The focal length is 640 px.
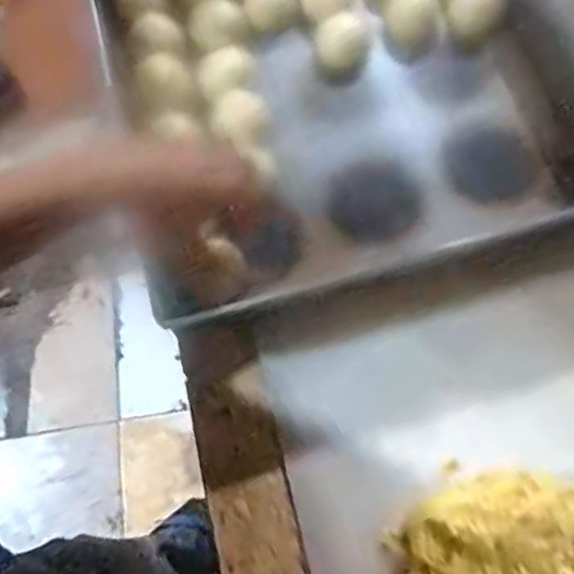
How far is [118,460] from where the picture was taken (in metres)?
1.404

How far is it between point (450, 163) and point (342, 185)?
108 mm

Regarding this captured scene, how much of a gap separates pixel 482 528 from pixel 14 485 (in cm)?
123.6

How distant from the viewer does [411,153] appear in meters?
0.601

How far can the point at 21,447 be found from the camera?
1.429 m

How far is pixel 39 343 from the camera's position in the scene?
1.472 m

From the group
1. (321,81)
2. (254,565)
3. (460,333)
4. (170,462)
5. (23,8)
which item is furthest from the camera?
(23,8)

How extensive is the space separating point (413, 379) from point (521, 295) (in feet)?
0.374

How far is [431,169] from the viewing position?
1.968 feet

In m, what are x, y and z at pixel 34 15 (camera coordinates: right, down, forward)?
(-0.795, -0.851, 1.942)

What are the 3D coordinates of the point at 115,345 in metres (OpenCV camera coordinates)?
(-0.393, 0.132, 1.472)

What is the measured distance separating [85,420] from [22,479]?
17.5cm

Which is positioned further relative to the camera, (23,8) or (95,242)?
(23,8)

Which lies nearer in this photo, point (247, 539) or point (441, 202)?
point (247, 539)

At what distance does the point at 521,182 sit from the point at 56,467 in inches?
46.87

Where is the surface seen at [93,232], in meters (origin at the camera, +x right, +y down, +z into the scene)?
(-0.459, -0.130, 1.503)

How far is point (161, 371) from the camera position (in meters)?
1.450

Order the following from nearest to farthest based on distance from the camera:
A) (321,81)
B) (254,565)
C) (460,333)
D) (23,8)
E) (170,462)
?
1. (254,565)
2. (460,333)
3. (321,81)
4. (170,462)
5. (23,8)

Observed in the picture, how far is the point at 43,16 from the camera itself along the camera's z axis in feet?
6.283

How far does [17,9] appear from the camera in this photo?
1910 millimetres

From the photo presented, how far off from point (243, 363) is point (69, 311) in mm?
1084

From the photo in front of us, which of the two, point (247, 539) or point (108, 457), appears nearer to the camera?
point (247, 539)

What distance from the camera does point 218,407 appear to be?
52.3 cm
